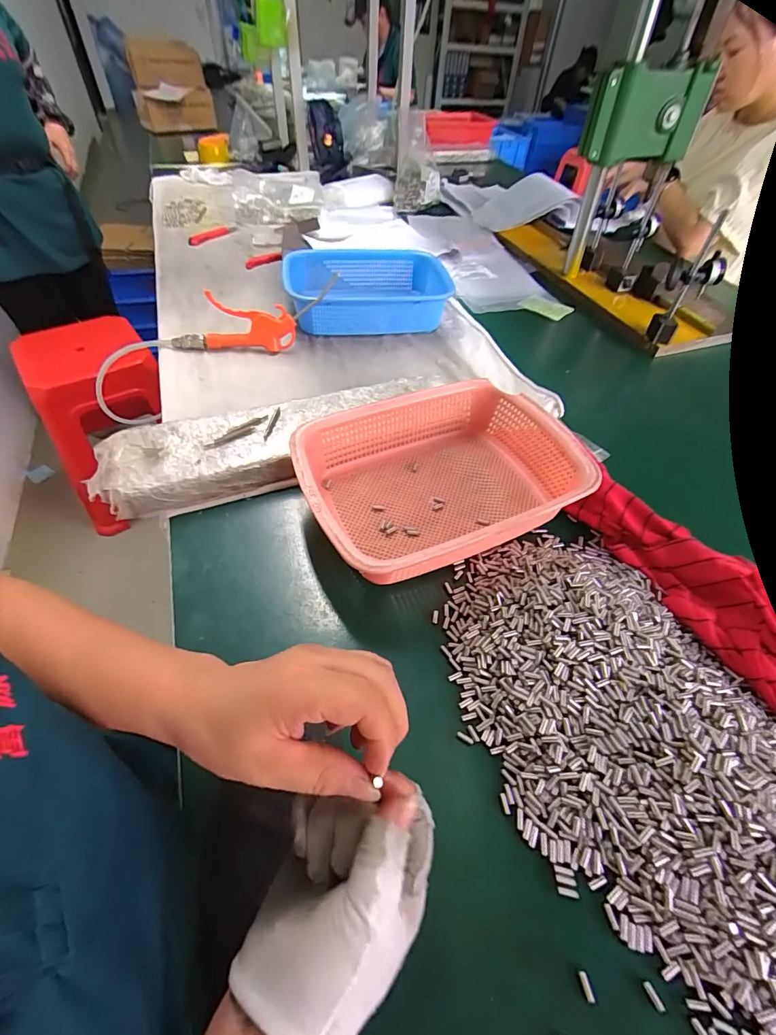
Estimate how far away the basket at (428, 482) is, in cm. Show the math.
Opposite edges: (316, 521), (573, 433)
Actual span ≈ 30.4 cm
Apparent span = √((573 − 316)² + (521 − 433)²) = 272 px
Focal length ≈ 430 px
Depth = focal length × actual span ÷ apparent span = 430 × 30.4 ÷ 272 = 48.1 cm
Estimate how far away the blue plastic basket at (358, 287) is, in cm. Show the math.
Opposite edges: (284, 287), (455, 288)
Actual span ≈ 31.4 cm
Apparent span = √((455 − 284)² + (288 − 287)²) = 171 px
Depth = focal length × actual span ÷ apparent span = 430 × 31.4 ÷ 171 = 79.0 cm
